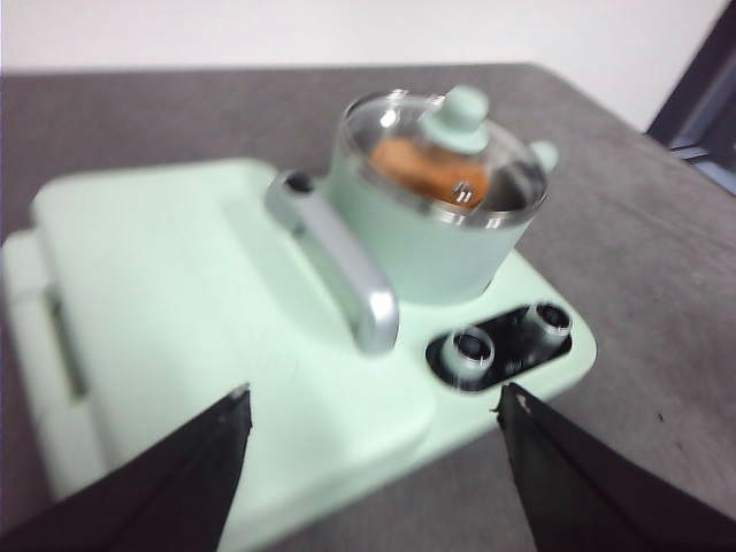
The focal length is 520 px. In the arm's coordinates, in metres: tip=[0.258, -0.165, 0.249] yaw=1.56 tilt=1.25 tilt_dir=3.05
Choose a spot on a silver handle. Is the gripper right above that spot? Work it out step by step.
Silver handle: pixel (359, 284)
Spot straight below the gripper: below the picture
Gap right in the picture ≈ 0.009 m
Gap up in the picture ≈ 0.144 m
Picture right, in the arm's axes = (cos(yaw), sin(yaw)) = (cos(1.56), sin(1.56)) = (0.011, 1.000)
Picture up, in the arm's axes = (-sin(yaw), cos(yaw)) = (-1.000, 0.011)
Move = gap right × picture right + gap up × picture up = 0.009 × (0.011, 1.000) + 0.144 × (-1.000, 0.011) = (-0.144, 0.011) m
Target = tip + move = (0.258, -0.165) + (-0.144, 0.011) = (0.114, -0.154) m
Distance to move = √((-0.144)² + 0.011²) = 0.144 m
Lined up (within 0.02 m)? 0.144 ≥ 0.02, so no
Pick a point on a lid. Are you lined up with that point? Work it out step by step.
Lid: pixel (432, 152)
Spot straight below the gripper: below the picture
Gap right in the picture ≈ 0.054 m
Gap up in the picture ≈ 0.265 m
Picture right, in the arm's axes = (cos(yaw), sin(yaw)) = (cos(1.56), sin(1.56)) = (0.011, 1.000)
Picture up, in the arm's axes = (-sin(yaw), cos(yaw)) = (-1.000, 0.011)
Move = gap right × picture right + gap up × picture up = 0.054 × (0.011, 1.000) + 0.265 × (-1.000, 0.011) = (-0.264, 0.057) m
Target = tip + move = (0.258, -0.165) + (-0.264, 0.057) = (-0.006, -0.108) m
Distance to move = √((-0.264)² + 0.057²) = 0.270 m
Lined up (within 0.02 m)? 0.270 ≥ 0.02, so no
